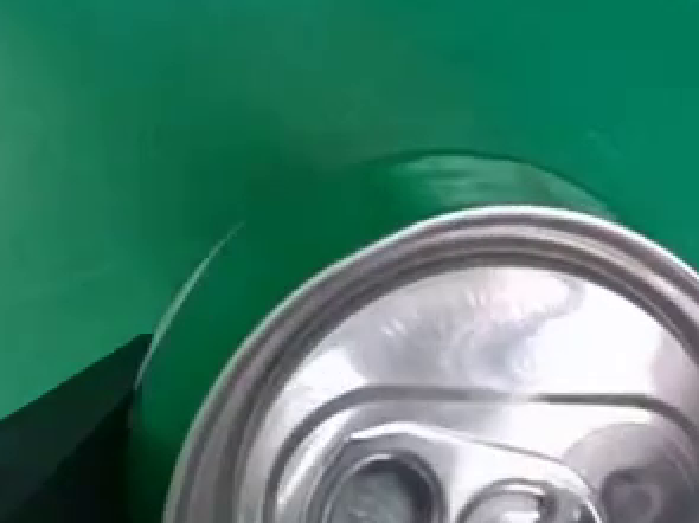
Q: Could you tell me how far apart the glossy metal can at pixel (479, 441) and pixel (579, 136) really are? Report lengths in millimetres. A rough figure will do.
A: 146 millimetres
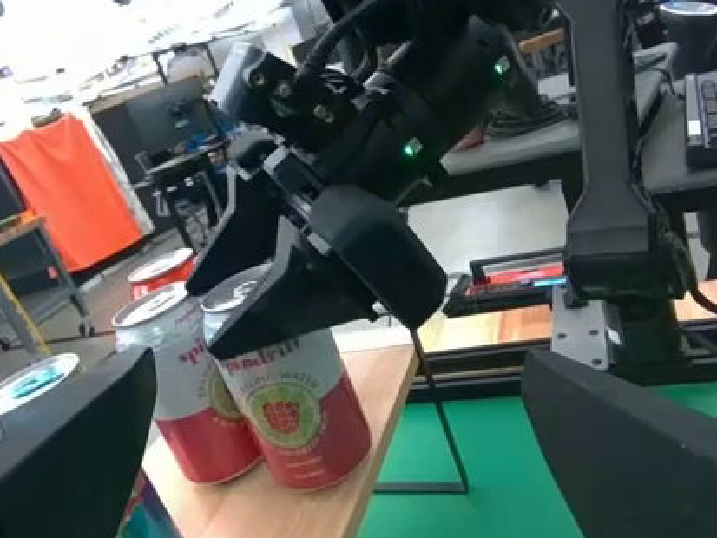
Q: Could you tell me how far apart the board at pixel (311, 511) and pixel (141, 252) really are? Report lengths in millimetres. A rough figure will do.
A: 5438 millimetres
